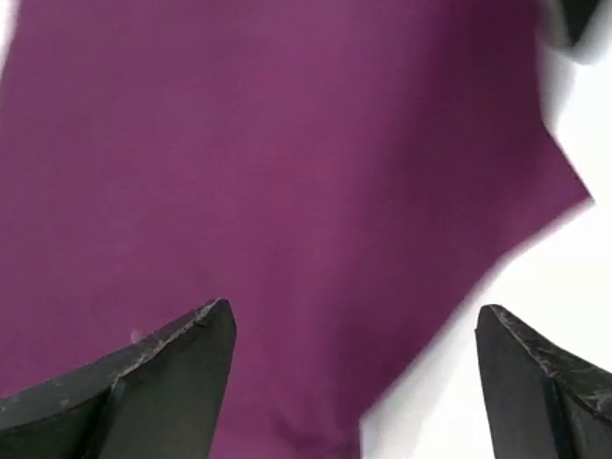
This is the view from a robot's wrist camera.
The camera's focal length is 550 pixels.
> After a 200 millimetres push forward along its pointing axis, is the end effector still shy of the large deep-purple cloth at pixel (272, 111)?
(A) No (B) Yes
A
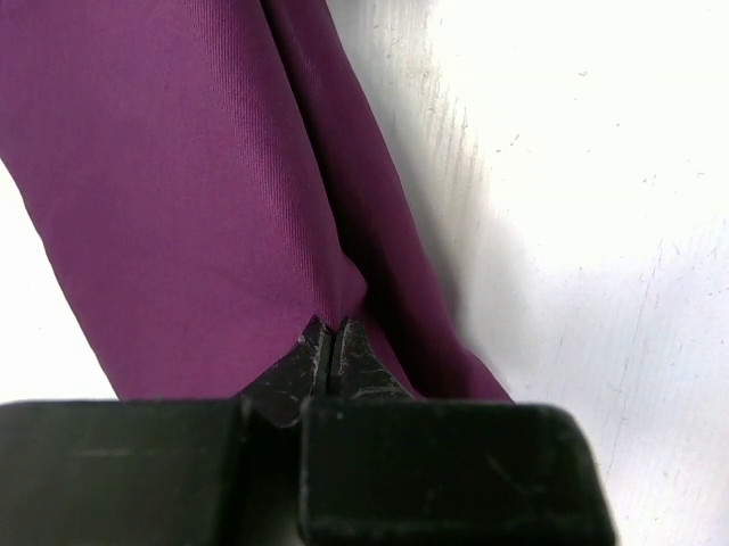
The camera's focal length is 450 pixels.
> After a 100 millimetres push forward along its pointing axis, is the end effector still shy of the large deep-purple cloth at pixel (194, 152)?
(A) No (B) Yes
A
